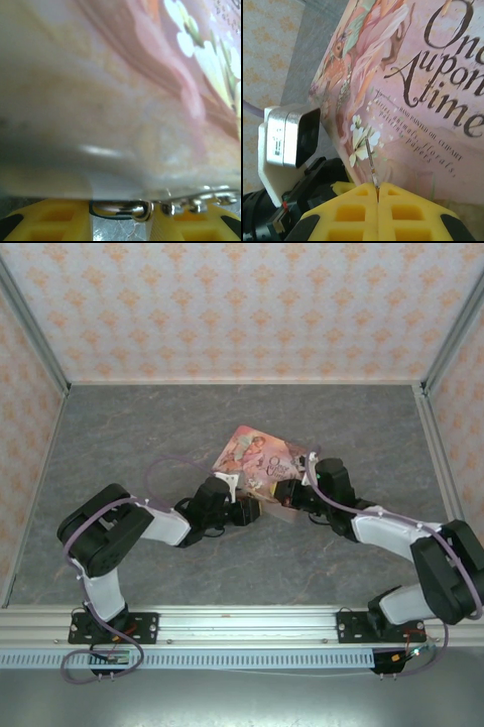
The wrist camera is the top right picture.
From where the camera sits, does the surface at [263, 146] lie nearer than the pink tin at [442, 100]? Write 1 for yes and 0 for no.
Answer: 0
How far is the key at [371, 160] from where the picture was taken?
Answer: 4.8 in
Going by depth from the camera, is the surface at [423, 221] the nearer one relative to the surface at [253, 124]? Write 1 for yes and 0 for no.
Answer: 1
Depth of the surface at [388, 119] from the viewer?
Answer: 4.6 in
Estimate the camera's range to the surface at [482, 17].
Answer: 3.2 in
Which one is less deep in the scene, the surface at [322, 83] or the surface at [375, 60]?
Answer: the surface at [375, 60]
